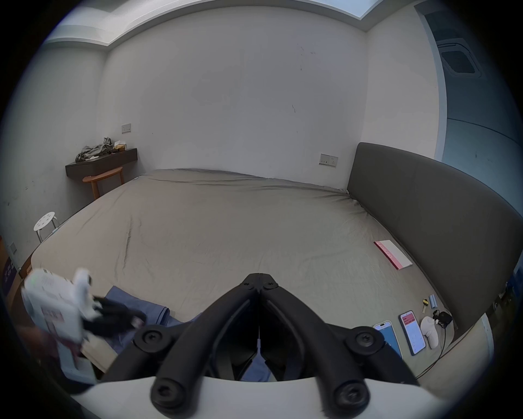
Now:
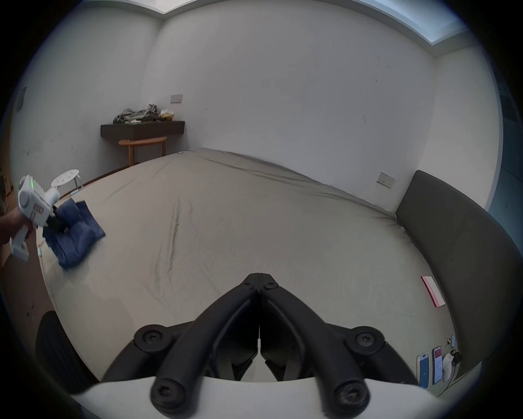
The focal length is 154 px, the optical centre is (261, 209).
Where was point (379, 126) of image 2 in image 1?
[310, 111]
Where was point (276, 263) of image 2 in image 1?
[200, 252]
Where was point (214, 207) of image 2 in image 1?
[157, 219]
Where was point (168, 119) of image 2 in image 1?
[121, 149]
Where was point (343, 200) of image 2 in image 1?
[285, 188]
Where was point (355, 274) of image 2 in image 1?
[279, 250]
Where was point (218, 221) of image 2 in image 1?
[159, 228]
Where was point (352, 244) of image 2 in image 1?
[282, 226]
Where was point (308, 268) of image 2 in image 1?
[228, 252]
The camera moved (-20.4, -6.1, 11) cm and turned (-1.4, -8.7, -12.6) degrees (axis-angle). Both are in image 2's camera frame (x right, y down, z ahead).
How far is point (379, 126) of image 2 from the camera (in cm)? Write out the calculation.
Same point in image 1: (310, 111)
Lens distortion: too large to triangulate
Depth by eye ≈ 88.9 cm
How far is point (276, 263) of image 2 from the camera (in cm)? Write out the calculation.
Same point in image 1: (200, 252)
Lens distortion: too large to triangulate
Depth by eye ≈ 42.2 cm
